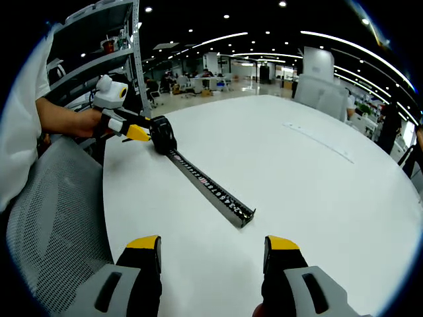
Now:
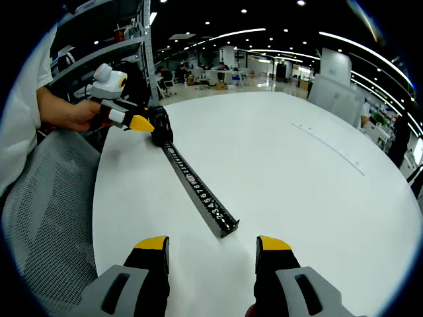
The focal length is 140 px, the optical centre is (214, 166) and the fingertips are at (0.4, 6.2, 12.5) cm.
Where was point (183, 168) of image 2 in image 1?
[193, 172]
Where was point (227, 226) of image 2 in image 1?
[244, 216]
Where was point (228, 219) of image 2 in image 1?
[245, 210]
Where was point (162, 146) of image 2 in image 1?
[168, 154]
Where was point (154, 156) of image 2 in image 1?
[160, 163]
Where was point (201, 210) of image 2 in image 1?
[218, 206]
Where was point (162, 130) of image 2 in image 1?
[166, 139]
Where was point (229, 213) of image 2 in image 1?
[245, 205]
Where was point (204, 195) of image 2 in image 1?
[219, 194]
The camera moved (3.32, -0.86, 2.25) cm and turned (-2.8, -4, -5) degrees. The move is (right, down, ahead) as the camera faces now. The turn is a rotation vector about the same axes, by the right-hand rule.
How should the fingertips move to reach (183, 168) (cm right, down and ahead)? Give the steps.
In image 1: (193, 172)
Lens distortion: small
With the camera's turn undone = (193, 172) rotated by (2.8, 4, 5) degrees = (203, 164)
Disparity in x = 203 - 183 = 20 px
Pixels from centre = 203 - 214 = -11 px
Depth = (focal length · move right - pixels from centre · move ahead) / disparity = (140 · 3.32 - (-11) · 2.25) / 20 = (464.8 - (-24.75)) / 20 = 489.55 / 20 = 24.5 cm
Right of the camera = (x - centre x) · depth / focal length = (183 - 214) · 24.5 / 140 = -5.4 cm
Down from the camera = (y - centre y) · depth / focal length = (168 - 166) · 24.5 / 140 = 0.3 cm
From the fingertips = (right, down, depth) - fingertips = (-5.4, 0.3, 24.5) - (0.4, 6.2, 12.5) = (-5.8, -5.9, 12.0) cm
Would the fingertips close on that exact spot? no
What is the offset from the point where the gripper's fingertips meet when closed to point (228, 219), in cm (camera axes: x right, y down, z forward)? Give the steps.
In image 1: (245, 210)
Lens distortion: small
With the camera's turn undone = (245, 210) rotated by (2.8, 4, 5) degrees = (251, 206)
Disparity in x = 251 - 228 = 23 px
Pixels from centre = 251 - 214 = 37 px
Depth = (focal length · move right - pixels from centre · move ahead) / disparity = (140 · 3.32 - 37 · 2.25) / 23 = (464.8 - 83.25) / 23 = 381.55 / 23 = 16.6 cm
Right of the camera ≈ 1.8 cm
Down from the camera ≈ 6.6 cm
From the fingertips = (right, down, depth) - fingertips = (1.8, 6.6, 16.6) - (0.4, 6.2, 12.5) = (1.4, 0.4, 4.1) cm
Would the fingertips close on that exact spot? no
